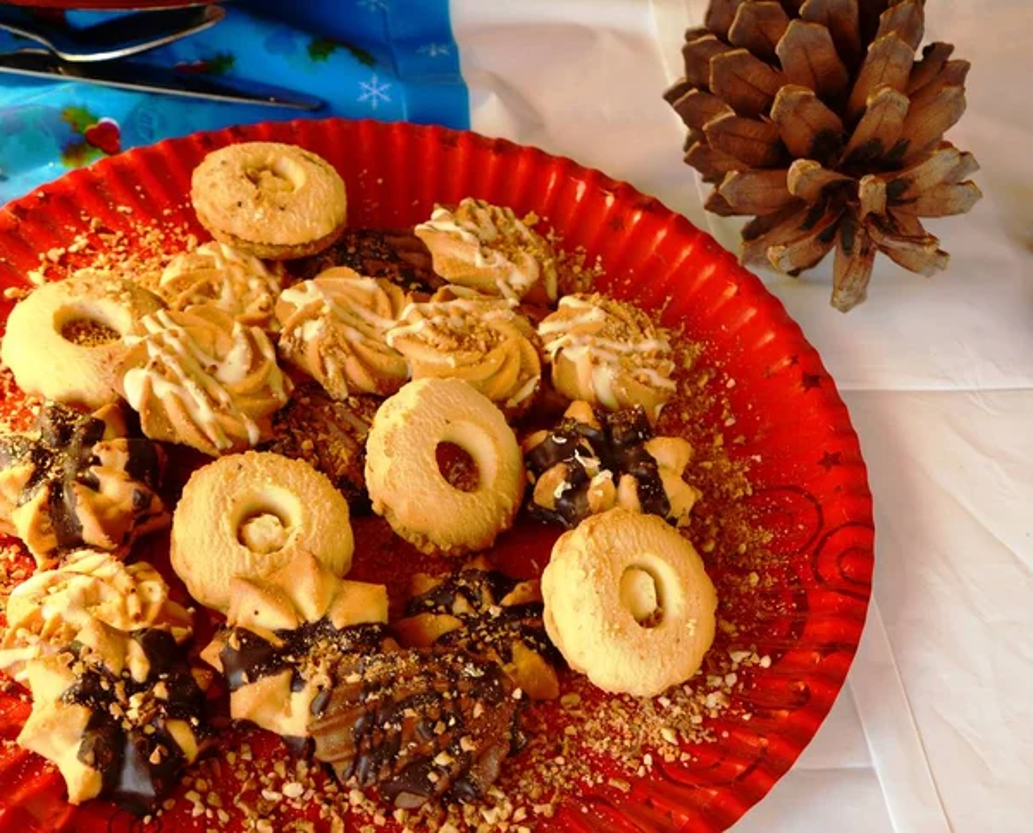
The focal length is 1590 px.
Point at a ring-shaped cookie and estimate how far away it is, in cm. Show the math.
Position in the image: (629, 603)
Endpoints: (584, 520), (674, 684)
Size in the image = sqrt((674 - 584)**2 + (684 - 520)**2) = 187 px
Actual size ~ 4.9 cm
Depth = focal length * actual size / size in the image = 1590 * 4.9 / 187 = 41.7 cm
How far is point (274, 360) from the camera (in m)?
0.460
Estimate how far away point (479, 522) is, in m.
0.439
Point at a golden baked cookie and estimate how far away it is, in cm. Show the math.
Position in the image: (117, 718)
Endpoints: (33, 699), (214, 737)
Size in the image = sqrt((214 - 33)**2 + (737 - 699)**2) = 185 px
Actual size ~ 4.5 cm
Depth = focal length * actual size / size in the image = 1590 * 4.5 / 185 = 38.7 cm
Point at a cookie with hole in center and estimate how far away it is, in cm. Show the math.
Position in the image: (269, 198)
Endpoints: (191, 183), (345, 215)
Size in the image = sqrt((345 - 191)**2 + (215 - 183)**2) = 157 px
Actual size ~ 4.8 cm
Depth = focal length * actual size / size in the image = 1590 * 4.8 / 157 = 48.6 cm
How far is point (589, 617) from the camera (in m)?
0.407
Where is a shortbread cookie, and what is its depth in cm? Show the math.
Position in the image: (419, 725)
Endpoints: (309, 727), (519, 723)
Size in the image = sqrt((519 - 309)**2 + (727 - 723)**2) = 210 px
Actual size ~ 5.2 cm
Depth = focal length * actual size / size in the image = 1590 * 5.2 / 210 = 39.4 cm
